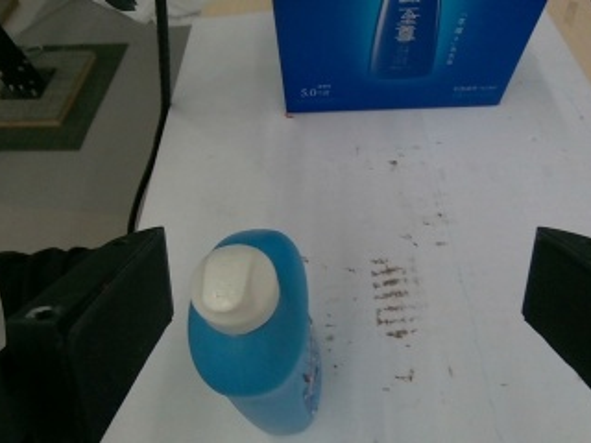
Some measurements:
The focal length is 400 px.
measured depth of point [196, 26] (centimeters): 58.6
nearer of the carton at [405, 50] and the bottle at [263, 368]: bottle
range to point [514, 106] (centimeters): 44.8
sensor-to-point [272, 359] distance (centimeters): 17.2
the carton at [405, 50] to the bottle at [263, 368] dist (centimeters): 34.4
